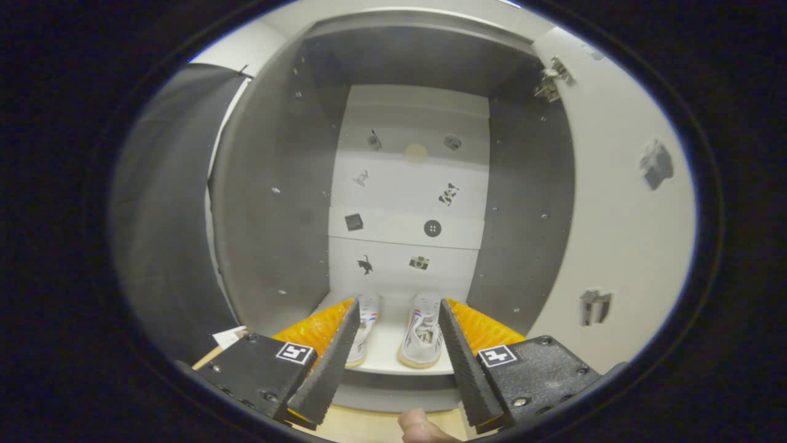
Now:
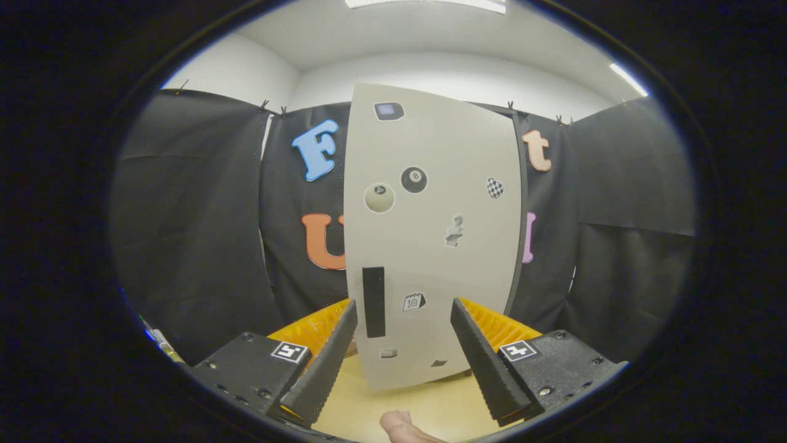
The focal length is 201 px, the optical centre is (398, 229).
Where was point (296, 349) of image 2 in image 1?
on the gripper
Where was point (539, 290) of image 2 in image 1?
hidden
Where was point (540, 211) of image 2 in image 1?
hidden
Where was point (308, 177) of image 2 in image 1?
hidden
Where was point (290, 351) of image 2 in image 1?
on the gripper
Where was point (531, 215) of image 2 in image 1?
hidden
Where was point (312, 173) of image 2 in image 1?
hidden
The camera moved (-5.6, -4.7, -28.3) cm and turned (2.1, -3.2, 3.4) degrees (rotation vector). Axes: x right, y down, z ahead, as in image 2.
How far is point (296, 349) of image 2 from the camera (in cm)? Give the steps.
Match in image 1: it moves with the camera, so can't triangulate
Depth by eye: about 6.8 cm
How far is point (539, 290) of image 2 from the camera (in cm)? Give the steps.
Match in image 1: hidden, so can't triangulate
Depth by eye: about 93.7 cm
